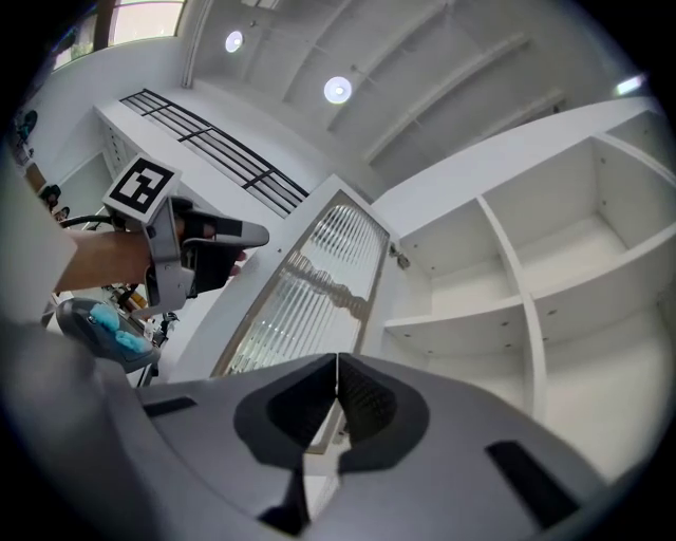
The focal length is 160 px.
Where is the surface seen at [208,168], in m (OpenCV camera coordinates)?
(-1.586, -1.269, 1.409)

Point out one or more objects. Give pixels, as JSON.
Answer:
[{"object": "ribbed glass panel", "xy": [306, 297]}]

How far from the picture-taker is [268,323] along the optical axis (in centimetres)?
21.7

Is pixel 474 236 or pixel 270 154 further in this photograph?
pixel 270 154

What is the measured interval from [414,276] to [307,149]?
3.585 m

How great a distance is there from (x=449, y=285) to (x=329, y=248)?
1.543 feet

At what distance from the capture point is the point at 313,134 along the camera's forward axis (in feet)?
9.389

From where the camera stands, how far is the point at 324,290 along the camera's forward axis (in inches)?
11.37

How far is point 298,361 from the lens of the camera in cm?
8.7

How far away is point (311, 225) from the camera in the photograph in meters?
0.317

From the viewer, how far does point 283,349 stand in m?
0.217

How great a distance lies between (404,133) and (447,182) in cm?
324.9

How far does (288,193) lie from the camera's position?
88.52 inches

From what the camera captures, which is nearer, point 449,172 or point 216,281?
point 216,281

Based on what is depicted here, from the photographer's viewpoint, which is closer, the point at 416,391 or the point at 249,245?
the point at 416,391

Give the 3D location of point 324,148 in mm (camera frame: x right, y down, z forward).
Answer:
(-311, -2719, 2965)

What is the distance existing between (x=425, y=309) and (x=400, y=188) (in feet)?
4.915

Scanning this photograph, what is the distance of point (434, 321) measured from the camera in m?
0.251
